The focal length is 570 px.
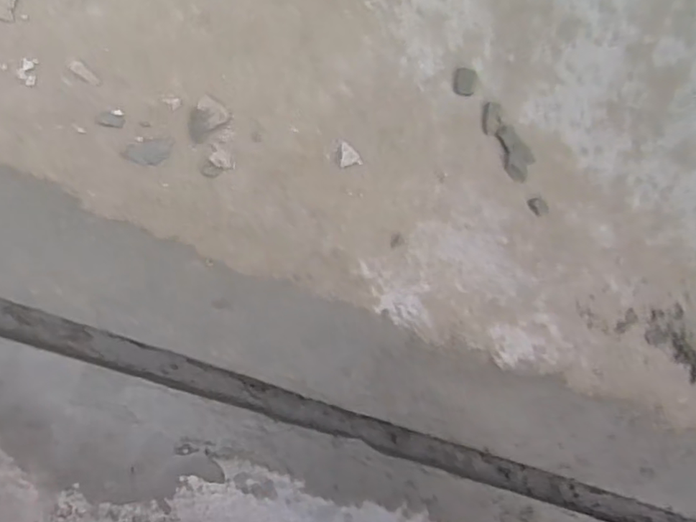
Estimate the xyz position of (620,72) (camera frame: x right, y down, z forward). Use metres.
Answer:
(0.235, -0.165, 0.520)

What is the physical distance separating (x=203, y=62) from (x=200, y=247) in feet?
0.49

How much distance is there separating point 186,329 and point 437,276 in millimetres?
213

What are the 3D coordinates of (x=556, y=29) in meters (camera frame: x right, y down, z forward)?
(0.178, -0.202, 0.511)

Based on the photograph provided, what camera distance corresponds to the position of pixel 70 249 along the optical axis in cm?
42.8

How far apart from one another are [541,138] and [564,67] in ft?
0.22

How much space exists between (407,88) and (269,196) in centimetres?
14.9

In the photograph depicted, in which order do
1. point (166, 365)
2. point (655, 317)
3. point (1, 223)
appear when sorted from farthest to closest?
point (655, 317) → point (166, 365) → point (1, 223)

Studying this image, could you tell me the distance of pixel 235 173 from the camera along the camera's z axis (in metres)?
0.45

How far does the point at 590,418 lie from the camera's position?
1.676ft

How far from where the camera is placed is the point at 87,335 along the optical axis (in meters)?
0.45

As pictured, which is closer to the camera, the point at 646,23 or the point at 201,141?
the point at 201,141

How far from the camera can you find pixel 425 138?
485 mm

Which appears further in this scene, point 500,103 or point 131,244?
point 500,103

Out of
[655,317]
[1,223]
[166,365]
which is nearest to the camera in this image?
[1,223]

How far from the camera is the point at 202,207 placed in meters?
0.45

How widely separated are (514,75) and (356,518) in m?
0.39

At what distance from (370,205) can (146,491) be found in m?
0.29

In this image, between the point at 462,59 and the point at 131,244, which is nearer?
the point at 131,244

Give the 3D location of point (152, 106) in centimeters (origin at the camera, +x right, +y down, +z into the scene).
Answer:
(-15.7, -12.4, 44.0)

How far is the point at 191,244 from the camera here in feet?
1.47

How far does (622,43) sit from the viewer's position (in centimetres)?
52.1

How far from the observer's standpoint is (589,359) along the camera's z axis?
1.689 ft
